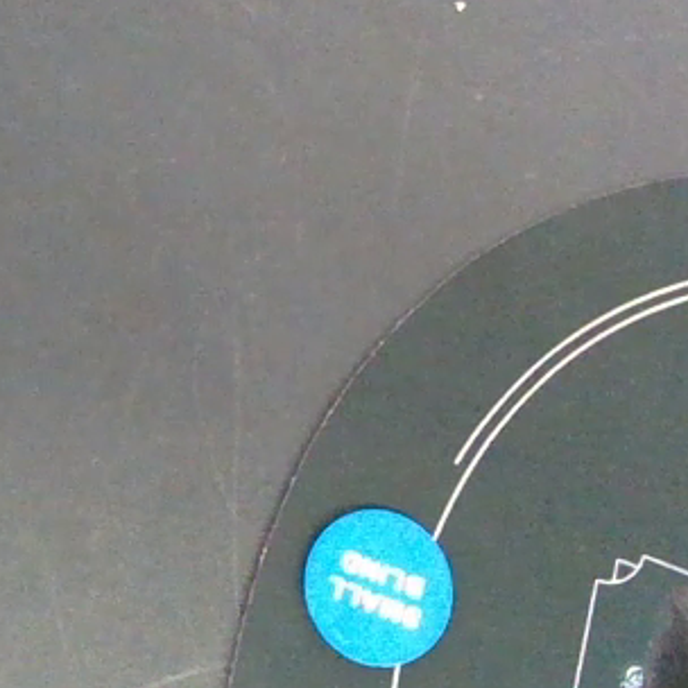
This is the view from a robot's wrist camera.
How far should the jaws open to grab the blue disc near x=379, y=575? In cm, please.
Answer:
Approximately 4.8 cm
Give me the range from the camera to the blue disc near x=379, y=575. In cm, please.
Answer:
Approximately 27.9 cm
